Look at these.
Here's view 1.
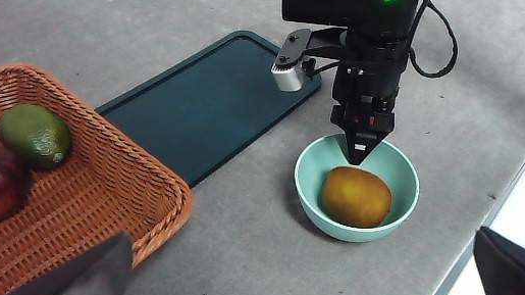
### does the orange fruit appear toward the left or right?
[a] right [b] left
[a]

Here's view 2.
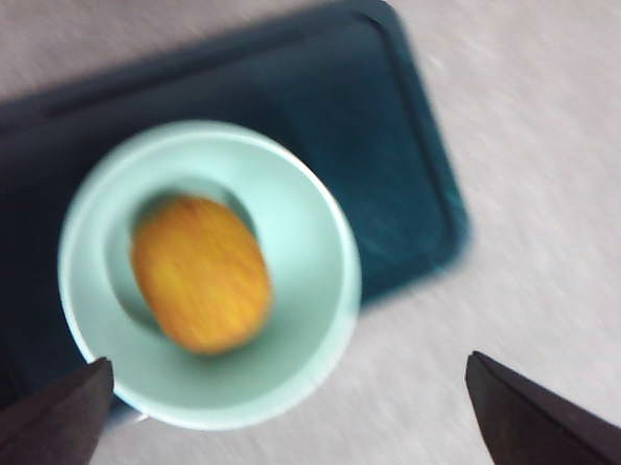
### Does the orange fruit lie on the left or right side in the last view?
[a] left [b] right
[a]

